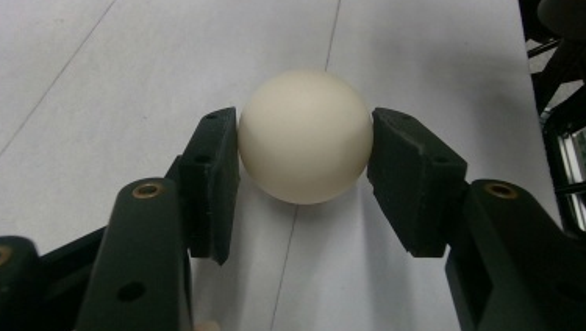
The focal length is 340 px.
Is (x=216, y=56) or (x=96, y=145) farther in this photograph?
(x=216, y=56)

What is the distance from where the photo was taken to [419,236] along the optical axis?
8.3 centimetres

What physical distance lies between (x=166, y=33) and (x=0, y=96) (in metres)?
0.062

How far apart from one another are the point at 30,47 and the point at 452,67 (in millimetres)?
183

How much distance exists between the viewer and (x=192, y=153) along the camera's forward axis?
78 millimetres

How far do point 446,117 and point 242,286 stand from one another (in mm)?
114

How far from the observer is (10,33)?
0.121 meters

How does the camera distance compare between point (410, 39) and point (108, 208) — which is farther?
point (410, 39)

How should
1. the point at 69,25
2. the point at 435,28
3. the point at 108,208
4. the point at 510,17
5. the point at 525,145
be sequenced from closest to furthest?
the point at 108,208
the point at 69,25
the point at 525,145
the point at 435,28
the point at 510,17

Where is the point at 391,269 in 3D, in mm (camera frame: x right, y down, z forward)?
(32, 34, 112)

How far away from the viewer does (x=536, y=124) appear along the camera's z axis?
0.545 feet

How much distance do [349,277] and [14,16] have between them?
15.5cm

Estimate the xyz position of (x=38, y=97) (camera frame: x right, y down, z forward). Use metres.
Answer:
(-0.086, -0.023, 0.111)

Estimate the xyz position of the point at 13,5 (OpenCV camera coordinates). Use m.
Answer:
(-0.108, -0.062, 0.127)

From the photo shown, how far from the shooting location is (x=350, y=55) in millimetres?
158

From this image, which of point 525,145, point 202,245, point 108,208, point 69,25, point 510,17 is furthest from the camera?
point 510,17

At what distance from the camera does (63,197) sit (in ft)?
0.323

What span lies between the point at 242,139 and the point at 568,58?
17.6 cm

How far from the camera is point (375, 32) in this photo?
171 millimetres

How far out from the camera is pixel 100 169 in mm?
105

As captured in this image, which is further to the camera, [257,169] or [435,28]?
[435,28]

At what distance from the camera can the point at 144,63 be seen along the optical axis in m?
0.129

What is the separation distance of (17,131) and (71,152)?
1.8 centimetres
